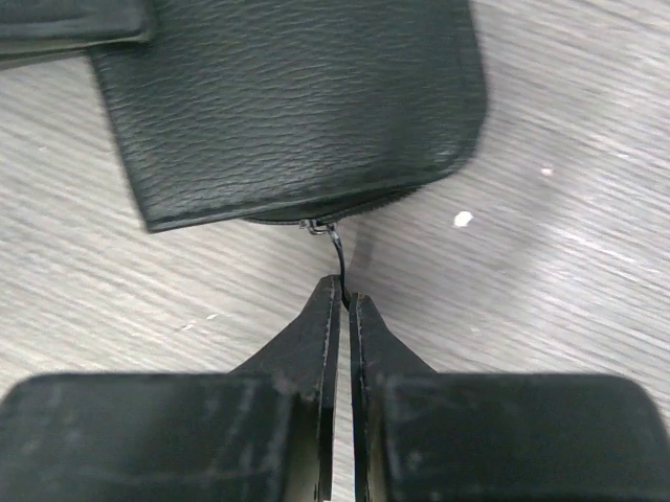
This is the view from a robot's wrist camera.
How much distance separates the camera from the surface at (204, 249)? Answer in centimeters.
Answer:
15.8 centimetres
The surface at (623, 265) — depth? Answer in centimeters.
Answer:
13.7 centimetres
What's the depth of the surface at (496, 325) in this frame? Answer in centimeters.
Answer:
14.6 centimetres
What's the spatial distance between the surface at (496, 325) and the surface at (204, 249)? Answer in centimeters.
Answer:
10.2 centimetres
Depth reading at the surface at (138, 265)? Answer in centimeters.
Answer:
16.3 centimetres
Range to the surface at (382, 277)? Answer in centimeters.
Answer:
14.9 centimetres
